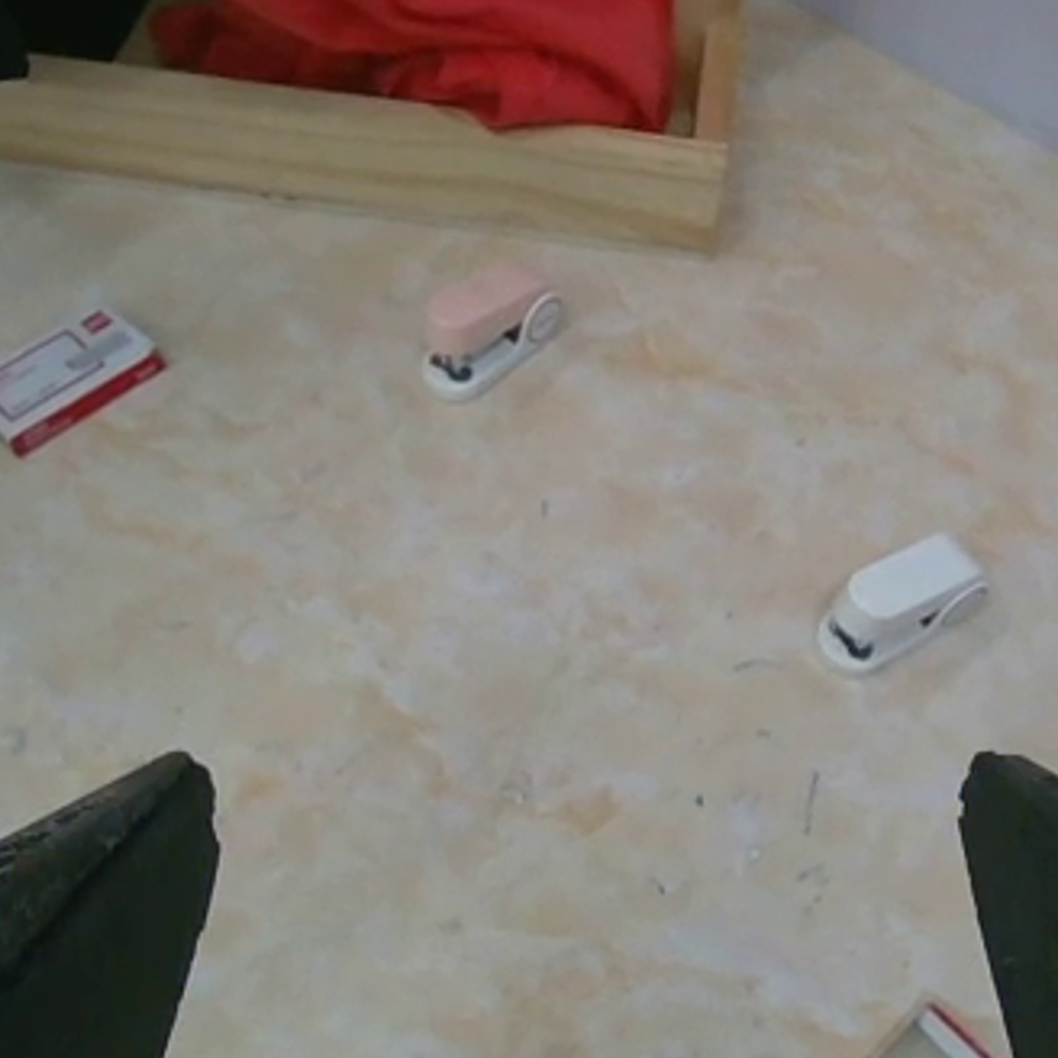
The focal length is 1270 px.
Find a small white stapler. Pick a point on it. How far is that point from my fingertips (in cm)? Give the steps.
Where the fingertips would meet: at (597, 782), depth ≈ 14.9 cm
Small white stapler: at (898, 601), depth ≈ 44.0 cm
Ahead = object depth − fingertip depth = 44.0 − 14.9 = 29.1 cm
Right of the fingertips ≈ 9.7 cm
Down from the fingertips ≈ -2.3 cm
Straight-line distance = √(ahead² + right² + down²) = √(29.1² + 9.7² + (-2.3)²) = 30.8 cm
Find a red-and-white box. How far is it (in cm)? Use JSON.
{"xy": [37, 391], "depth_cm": 48.6}
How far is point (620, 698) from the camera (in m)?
0.453
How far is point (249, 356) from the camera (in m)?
0.520
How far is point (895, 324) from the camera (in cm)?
56.0
